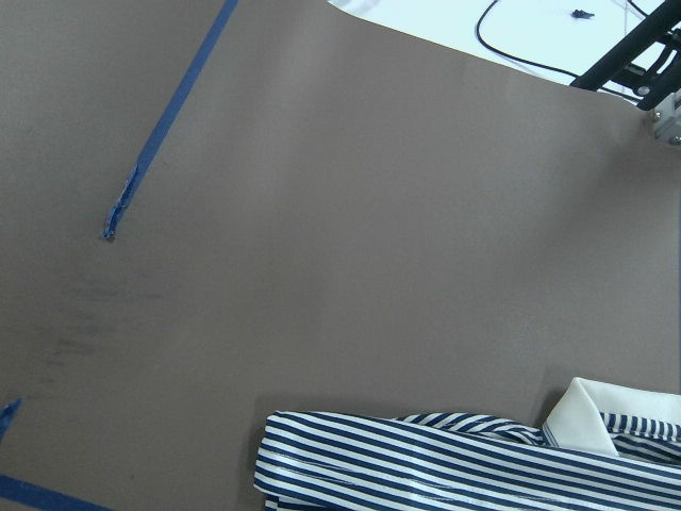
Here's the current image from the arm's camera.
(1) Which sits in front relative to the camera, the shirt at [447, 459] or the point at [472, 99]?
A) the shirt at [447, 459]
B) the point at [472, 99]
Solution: A)
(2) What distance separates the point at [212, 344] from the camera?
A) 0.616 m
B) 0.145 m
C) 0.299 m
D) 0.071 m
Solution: C)
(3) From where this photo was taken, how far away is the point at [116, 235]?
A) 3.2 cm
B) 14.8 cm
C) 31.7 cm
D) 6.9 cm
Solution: C)
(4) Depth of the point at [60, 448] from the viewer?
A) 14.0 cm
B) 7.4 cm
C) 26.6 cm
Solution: C)
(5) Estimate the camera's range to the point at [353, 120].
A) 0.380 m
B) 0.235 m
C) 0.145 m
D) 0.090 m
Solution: A)
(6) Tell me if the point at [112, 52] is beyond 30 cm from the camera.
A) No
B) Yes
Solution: B)
